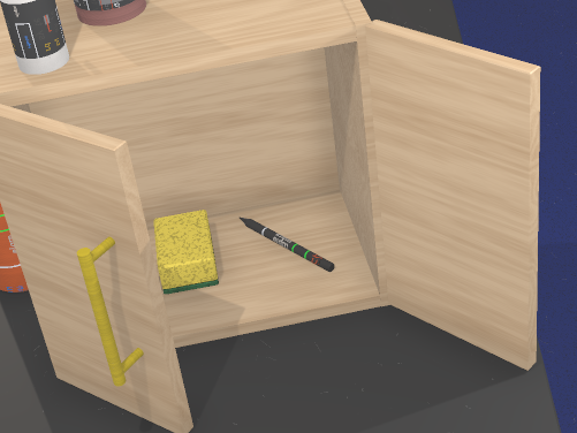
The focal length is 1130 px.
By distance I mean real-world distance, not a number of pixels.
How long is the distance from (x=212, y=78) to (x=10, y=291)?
1.036ft

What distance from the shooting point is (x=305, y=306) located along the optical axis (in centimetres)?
111.8

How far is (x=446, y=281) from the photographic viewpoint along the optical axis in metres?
1.044

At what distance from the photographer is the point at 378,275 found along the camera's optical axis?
110.3cm

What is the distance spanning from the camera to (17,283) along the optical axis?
3.928ft

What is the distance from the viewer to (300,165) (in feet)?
4.083

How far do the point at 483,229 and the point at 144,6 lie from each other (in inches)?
14.28

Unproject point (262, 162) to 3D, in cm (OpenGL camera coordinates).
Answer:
(-2.9, 5.9, -123.4)

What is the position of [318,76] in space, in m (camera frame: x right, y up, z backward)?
(0.031, 0.147, -1.185)

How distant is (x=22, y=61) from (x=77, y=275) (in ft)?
0.614

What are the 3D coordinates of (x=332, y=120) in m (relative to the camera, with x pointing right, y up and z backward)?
(0.047, 0.104, -1.217)

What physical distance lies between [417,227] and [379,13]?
0.685 metres

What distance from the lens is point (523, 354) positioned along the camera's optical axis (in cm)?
102.2

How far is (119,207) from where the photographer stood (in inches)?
34.19

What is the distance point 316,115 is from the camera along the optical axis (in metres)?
1.212

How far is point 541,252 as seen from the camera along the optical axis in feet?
7.404
